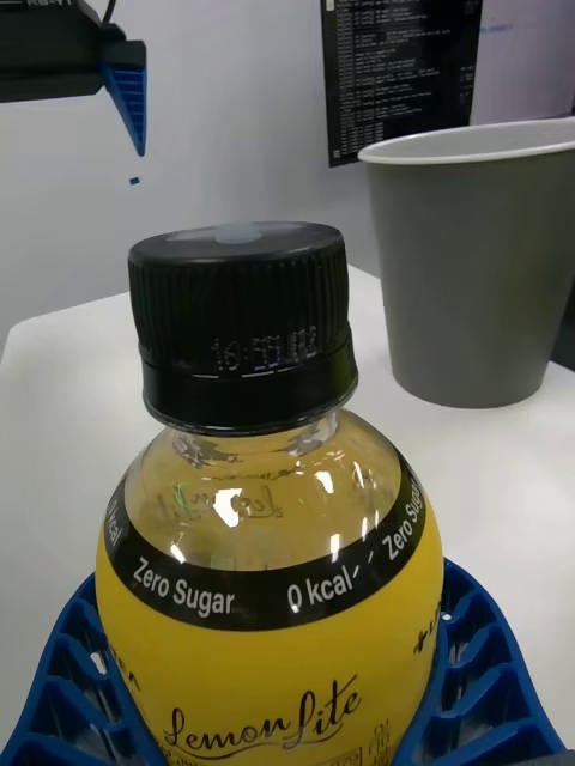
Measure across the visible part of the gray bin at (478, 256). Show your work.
Physical size ≈ 28.9 cm
Edges: (466, 128), (492, 406)
Size in the image = sqrt((492 - 466)^2 + (406 - 128)^2) = 279 px
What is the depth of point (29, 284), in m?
1.605
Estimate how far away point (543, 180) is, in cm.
32.4
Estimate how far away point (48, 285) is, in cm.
163.3
